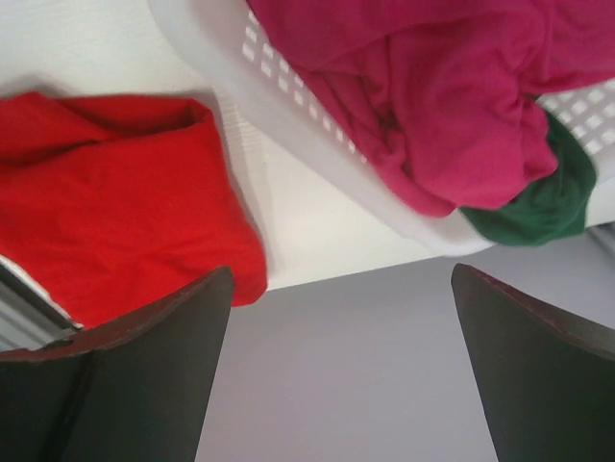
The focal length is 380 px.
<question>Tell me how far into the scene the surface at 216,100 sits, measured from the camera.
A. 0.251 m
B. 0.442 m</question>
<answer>A</answer>
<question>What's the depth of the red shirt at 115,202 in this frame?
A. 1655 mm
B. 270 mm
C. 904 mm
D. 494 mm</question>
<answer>B</answer>
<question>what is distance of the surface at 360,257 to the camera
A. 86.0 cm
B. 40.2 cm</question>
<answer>B</answer>
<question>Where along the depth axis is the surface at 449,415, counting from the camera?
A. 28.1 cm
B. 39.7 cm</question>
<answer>B</answer>
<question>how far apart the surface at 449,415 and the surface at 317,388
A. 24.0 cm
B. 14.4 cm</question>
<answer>B</answer>
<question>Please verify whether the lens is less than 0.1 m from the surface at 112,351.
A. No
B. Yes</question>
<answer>B</answer>
